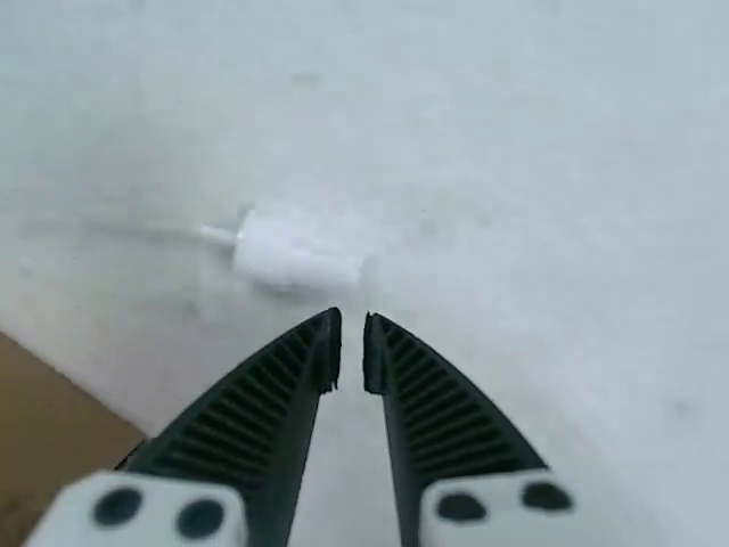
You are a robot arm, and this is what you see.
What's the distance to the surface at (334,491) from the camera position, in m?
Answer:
~0.198 metres
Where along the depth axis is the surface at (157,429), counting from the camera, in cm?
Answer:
~20.0 centimetres
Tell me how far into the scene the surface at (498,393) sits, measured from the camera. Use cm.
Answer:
~17.9 centimetres
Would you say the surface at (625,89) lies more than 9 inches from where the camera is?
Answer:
no
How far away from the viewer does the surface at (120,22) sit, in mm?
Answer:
~163 millimetres
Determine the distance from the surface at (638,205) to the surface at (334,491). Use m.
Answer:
~0.147 metres
